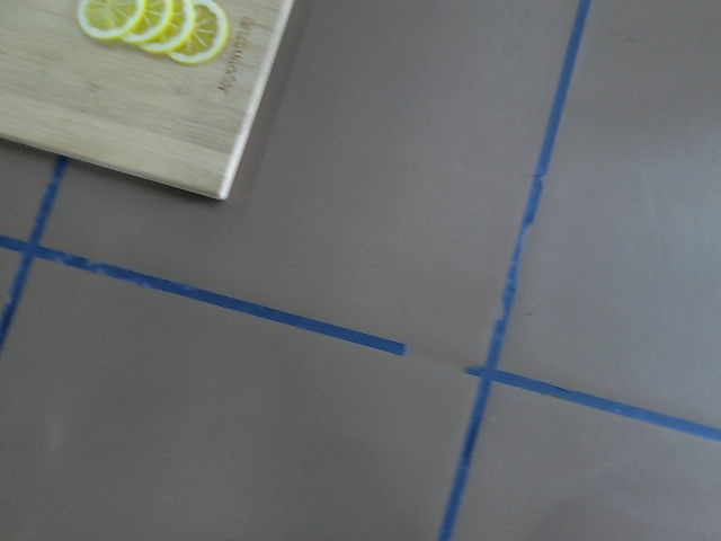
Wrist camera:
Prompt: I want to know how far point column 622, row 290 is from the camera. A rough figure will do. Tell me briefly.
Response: Roughly 45 centimeters from the viewpoint.

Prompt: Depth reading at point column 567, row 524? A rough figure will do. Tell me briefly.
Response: About 42 centimeters from the camera.

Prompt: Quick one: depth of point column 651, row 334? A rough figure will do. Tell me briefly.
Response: 44 centimeters, roughly.

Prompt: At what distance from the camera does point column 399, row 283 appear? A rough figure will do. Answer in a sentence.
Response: I'd estimate 44 centimeters.

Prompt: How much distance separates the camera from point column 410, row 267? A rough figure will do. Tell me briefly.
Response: About 44 centimeters.

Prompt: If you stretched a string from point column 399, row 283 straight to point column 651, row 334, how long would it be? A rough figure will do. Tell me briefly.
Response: About 22 centimeters apart.

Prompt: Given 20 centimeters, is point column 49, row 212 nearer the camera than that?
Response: no

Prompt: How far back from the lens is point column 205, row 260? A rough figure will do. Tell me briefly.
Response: Roughly 44 centimeters from the viewpoint.

